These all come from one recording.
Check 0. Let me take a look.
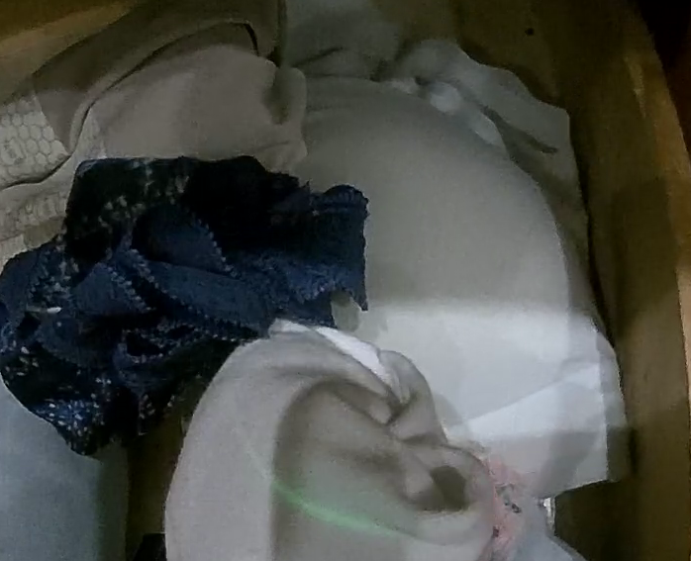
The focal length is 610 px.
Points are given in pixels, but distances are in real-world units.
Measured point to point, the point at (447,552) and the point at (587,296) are 0.10 m apart.
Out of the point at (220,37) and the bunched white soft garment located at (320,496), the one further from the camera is the point at (220,37).
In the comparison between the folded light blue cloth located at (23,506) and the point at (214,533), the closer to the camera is the point at (214,533).
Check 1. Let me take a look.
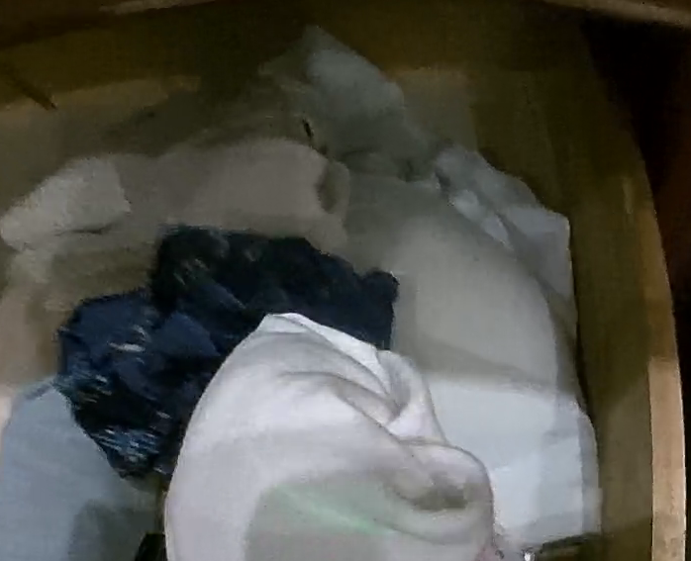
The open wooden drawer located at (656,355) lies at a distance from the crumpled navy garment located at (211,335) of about 0.12 m.
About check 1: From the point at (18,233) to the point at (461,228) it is 0.16 m.
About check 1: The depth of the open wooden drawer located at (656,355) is 0.15 m.
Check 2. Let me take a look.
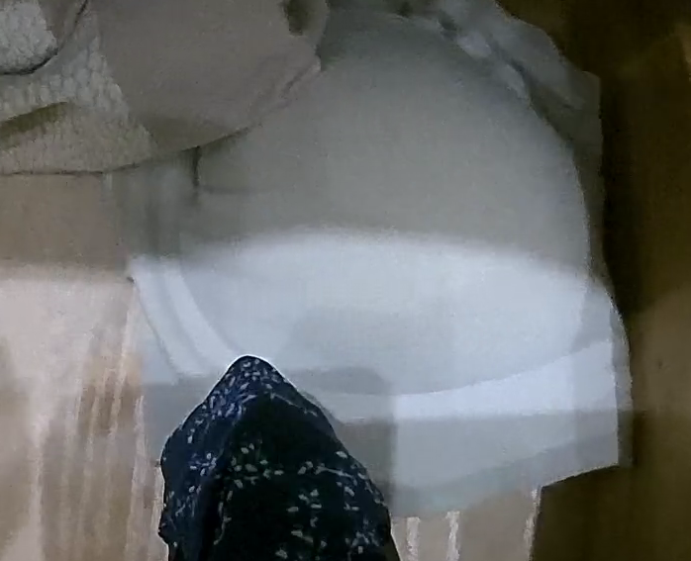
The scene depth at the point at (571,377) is 0.13 m.
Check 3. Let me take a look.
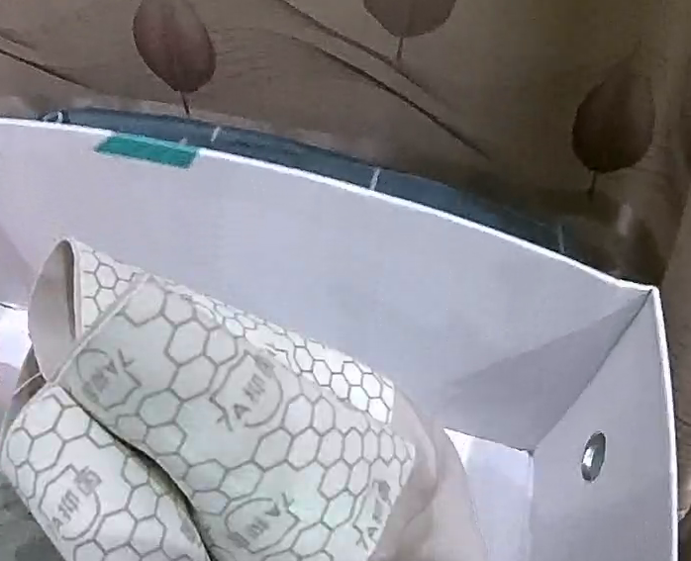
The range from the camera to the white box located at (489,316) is 0.21 m.
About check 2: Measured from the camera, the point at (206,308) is 0.16 m away.
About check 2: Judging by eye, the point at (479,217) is 0.14 m from the camera.
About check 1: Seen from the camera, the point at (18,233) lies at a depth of 0.20 m.
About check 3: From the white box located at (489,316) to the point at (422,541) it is 0.12 m.
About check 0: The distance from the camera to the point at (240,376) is 0.10 m.
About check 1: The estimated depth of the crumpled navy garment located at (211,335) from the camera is 0.14 m.
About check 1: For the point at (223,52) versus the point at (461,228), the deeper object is the point at (223,52).
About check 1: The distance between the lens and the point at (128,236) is 0.20 m.
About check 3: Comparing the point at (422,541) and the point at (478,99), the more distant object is the point at (478,99).
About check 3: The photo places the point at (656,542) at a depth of 0.13 m.
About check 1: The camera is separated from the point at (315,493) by 0.09 m.
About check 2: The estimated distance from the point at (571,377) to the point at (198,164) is 0.12 m.
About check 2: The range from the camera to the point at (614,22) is 0.16 m.
